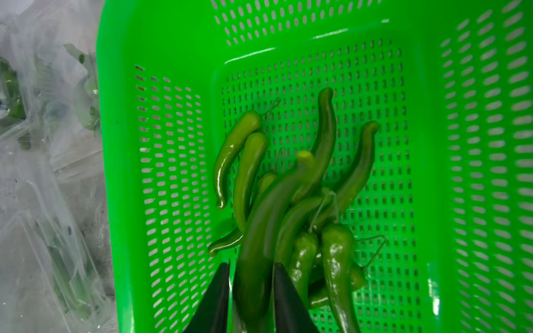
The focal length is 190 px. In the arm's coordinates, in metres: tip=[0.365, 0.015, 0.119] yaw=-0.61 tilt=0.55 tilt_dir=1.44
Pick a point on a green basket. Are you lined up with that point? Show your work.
Green basket: at (124, 143)
Going straight down, the gripper lands at: (258, 273)
Offset right in the picture ≈ -0.099 m
Offset up in the picture ≈ 0.065 m
Picture right, in the arm's axes = (cos(yaw), sin(yaw)) = (cos(-0.61), sin(-0.61)) = (0.820, -0.573)
Picture up, in the arm's axes = (-sin(yaw), cos(yaw)) = (0.573, 0.820)
Move = offset right * picture right + offset up * picture up = -0.099 * (0.820, -0.573) + 0.065 * (0.573, 0.820) = (-0.044, 0.110) m
New position = tip + move = (0.365, 0.015) + (-0.044, 0.110) = (0.321, 0.125) m
Length of the move = sqrt((-0.044)^2 + 0.110^2) = 0.118 m
Lined up (within 0.02 m)? 0.118 >= 0.02, so no
